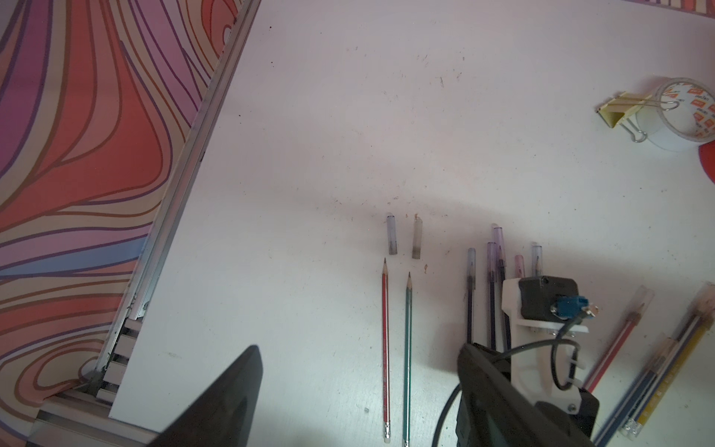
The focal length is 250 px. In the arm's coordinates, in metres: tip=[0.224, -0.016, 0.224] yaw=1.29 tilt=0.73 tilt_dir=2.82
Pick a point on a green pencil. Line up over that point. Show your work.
Green pencil: at (408, 292)
Where the gripper would land: (353, 313)
Error right in the picture ≈ 0.067 m
Error up in the picture ≈ 0.023 m
Picture right, in the arm's axes = (cos(yaw), sin(yaw)) = (cos(1.29), sin(1.29)) = (0.277, 0.961)
Picture up, in the arm's axes = (-sin(yaw), cos(yaw)) = (-0.961, 0.277)
Move = error right × picture right + error up × picture up = 0.067 × (0.277, 0.961) + 0.023 × (-0.961, 0.277) = (-0.004, 0.071) m
Goal = tip + move = (0.224, -0.016) + (-0.004, 0.071) = (0.220, 0.055) m
Length of the move = √((-0.004)² + 0.071²) = 0.071 m
Already lined up (within 0.02 m)? 0.071 ≥ 0.02, so no
